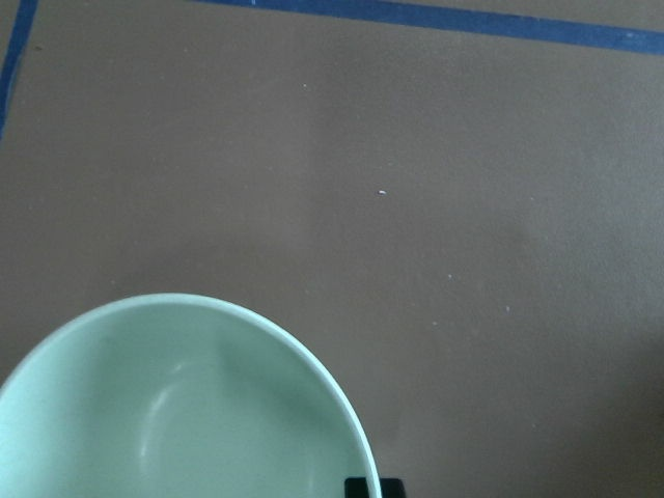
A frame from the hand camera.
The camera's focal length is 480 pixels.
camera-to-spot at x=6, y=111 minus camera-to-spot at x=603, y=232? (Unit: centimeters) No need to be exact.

3 cm

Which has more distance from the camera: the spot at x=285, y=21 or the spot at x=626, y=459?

the spot at x=285, y=21

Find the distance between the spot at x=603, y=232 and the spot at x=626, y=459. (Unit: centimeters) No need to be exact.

9 cm

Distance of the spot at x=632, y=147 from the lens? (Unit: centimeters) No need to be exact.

20 cm

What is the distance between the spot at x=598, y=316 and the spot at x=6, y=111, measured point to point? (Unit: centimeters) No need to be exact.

28 cm

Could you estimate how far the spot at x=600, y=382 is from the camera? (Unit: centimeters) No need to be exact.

19 cm

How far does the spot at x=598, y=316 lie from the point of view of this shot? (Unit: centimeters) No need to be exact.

19 cm

